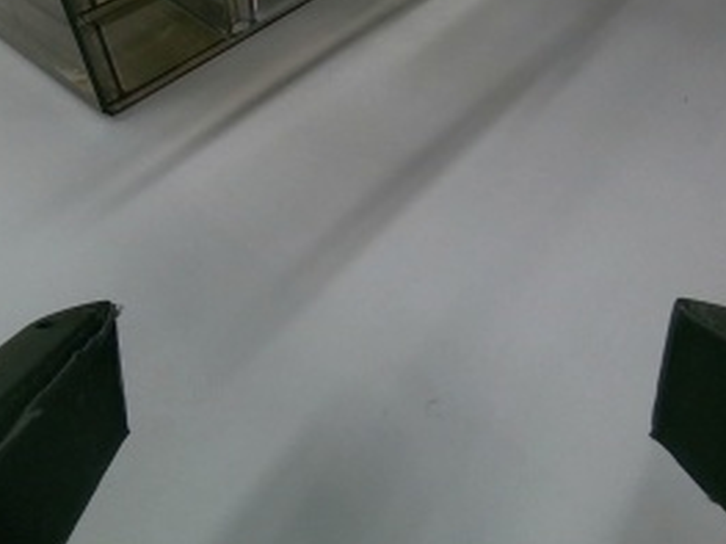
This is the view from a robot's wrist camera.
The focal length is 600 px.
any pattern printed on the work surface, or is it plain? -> It's plain, with only soft shadows and a few tiny specks or marks on it.
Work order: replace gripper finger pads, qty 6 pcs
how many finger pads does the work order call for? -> 6 pcs
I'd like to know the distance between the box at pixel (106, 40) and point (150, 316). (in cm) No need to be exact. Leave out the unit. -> 10
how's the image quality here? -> Soft and slightly grainy
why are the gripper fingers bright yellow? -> They aren't yellow; the gripper fingers are a very dark, nearly black colour.
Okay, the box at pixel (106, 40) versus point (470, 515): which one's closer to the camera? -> point (470, 515)
